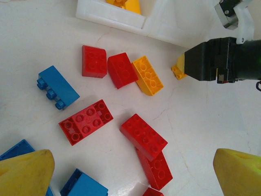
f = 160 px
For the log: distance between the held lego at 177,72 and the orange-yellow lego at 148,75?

Approximately 78 mm.

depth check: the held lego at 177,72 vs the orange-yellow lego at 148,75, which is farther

The held lego.

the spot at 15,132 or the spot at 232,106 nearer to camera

The spot at 15,132.

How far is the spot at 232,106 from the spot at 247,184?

Approximately 413 mm.

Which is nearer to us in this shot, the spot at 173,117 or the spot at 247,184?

The spot at 247,184.

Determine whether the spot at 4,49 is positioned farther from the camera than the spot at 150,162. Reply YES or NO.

NO.

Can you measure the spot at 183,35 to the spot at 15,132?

Approximately 305 mm.

